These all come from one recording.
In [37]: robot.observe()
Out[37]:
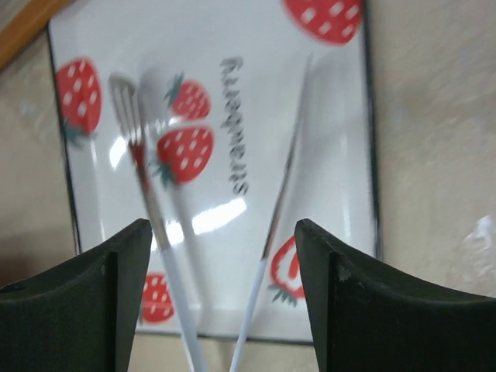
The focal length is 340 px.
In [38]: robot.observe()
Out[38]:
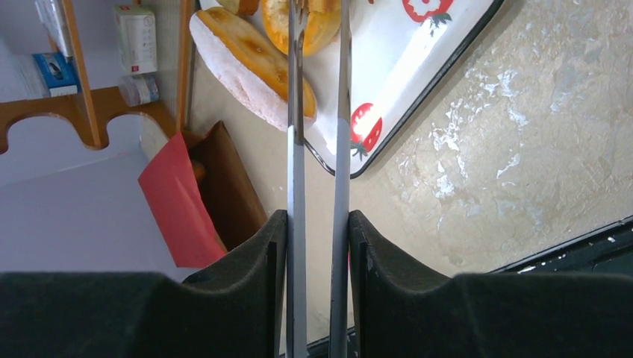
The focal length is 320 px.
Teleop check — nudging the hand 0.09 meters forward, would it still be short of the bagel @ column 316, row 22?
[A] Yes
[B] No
A
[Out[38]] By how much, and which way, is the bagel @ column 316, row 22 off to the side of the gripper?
left by 0.003 meters
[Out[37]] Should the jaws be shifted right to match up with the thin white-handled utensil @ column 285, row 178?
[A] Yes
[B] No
A
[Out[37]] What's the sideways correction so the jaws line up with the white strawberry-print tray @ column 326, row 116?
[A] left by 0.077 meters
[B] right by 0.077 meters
B
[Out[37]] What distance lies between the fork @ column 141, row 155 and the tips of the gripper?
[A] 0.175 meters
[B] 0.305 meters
A
